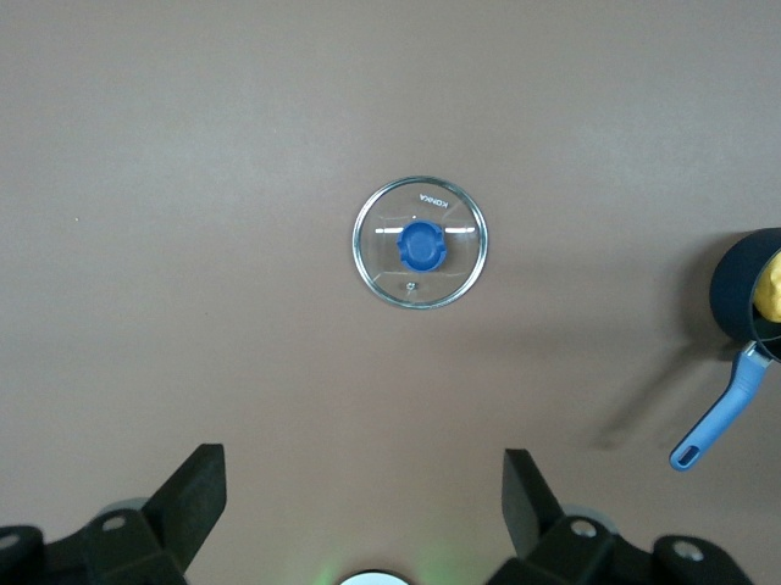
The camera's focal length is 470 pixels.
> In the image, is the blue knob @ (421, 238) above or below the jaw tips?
The blue knob @ (421, 238) appears above the jaw tips in the image.
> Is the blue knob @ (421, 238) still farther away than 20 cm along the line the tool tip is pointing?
yes
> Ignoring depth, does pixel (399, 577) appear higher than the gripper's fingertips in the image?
No.
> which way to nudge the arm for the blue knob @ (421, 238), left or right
Right for the blue knob @ (421, 238).
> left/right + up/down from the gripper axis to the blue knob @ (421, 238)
Shift 4.2 cm right and 9.7 cm up.
